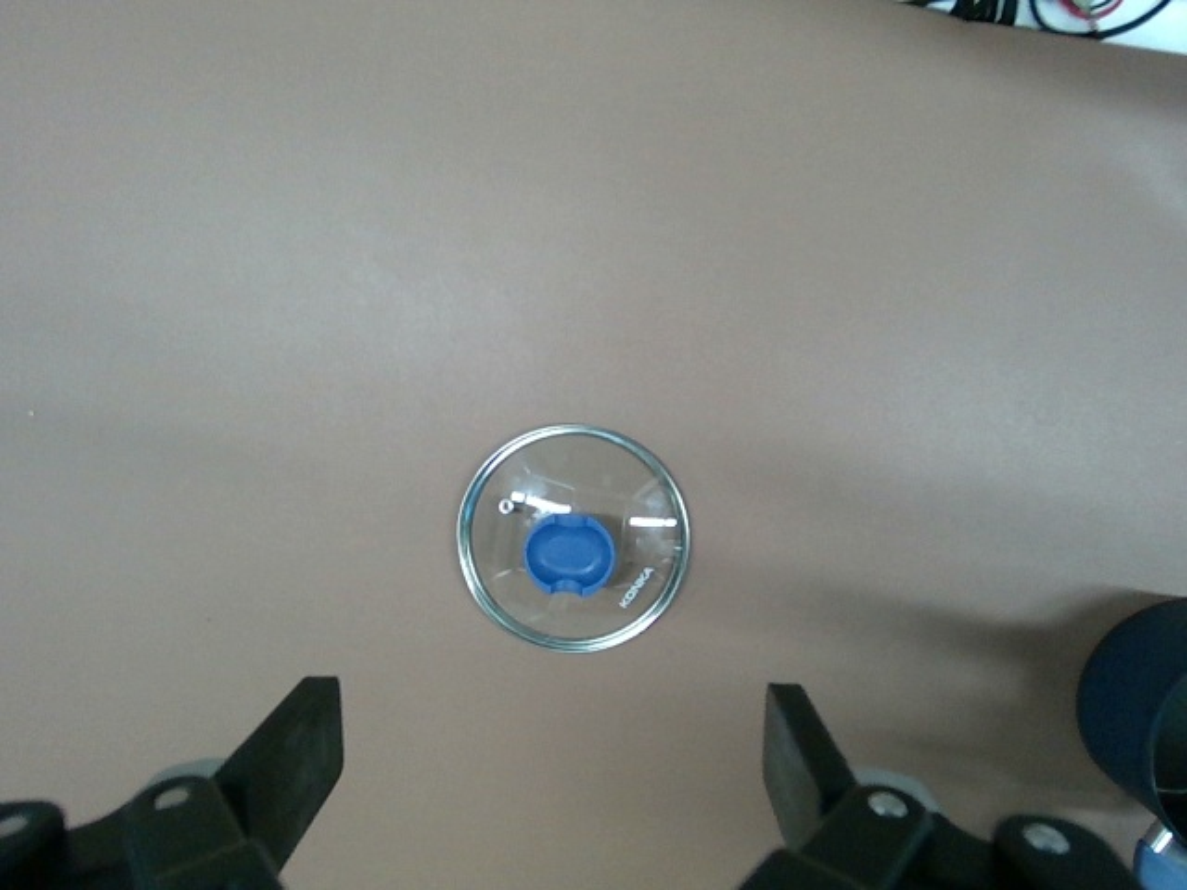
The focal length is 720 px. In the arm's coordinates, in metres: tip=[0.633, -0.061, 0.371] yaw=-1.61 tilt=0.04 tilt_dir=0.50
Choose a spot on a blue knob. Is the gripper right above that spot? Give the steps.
Blue knob: pixel (570, 546)
Spot straight below the gripper: (595, 519)
Gap right in the image ≈ -0.018 m
Gap up in the image ≈ -0.019 m
Image right, in the arm's axes = (cos(yaw), sin(yaw)) = (cos(-1.61), sin(-1.61)) = (-0.039, -0.999)
Image up, in the arm's axes = (-sin(yaw), cos(yaw)) = (0.999, -0.039)
Move = gap right × image right + gap up × image up = -0.018 × (-0.039, -0.999) + (-0.019) × (0.999, -0.039) = (-0.018, 0.019) m
Goal = tip + move = (0.633, -0.061) + (-0.018, 0.019) = (0.615, -0.042) m
Distance to move = √((-0.018)² + 0.019²) = 0.026 m
Lined up (within 0.02 m)? 0.026 ≥ 0.02, so no
